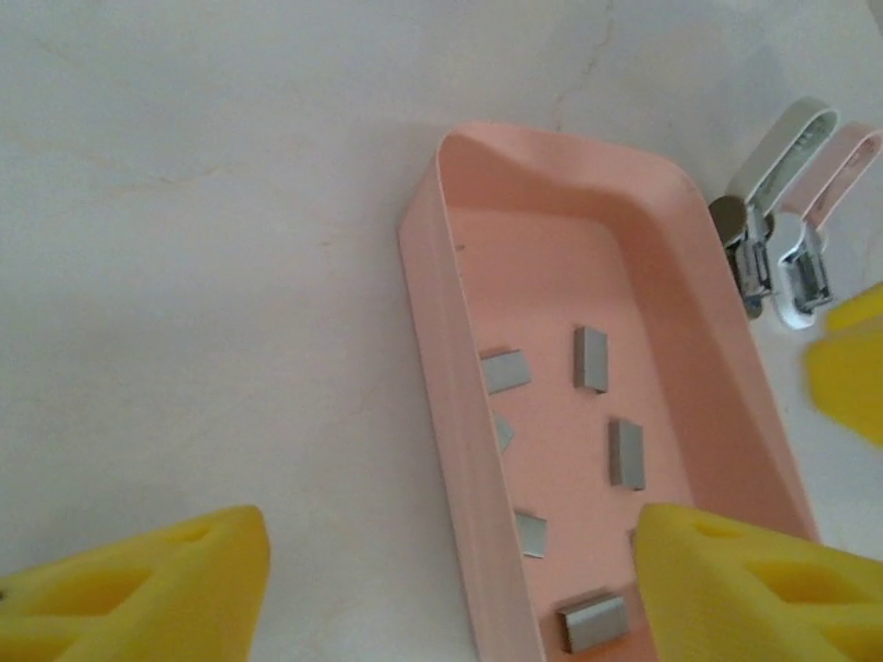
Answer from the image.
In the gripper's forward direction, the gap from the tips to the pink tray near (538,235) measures 6.3 in.
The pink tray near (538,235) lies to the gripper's right.
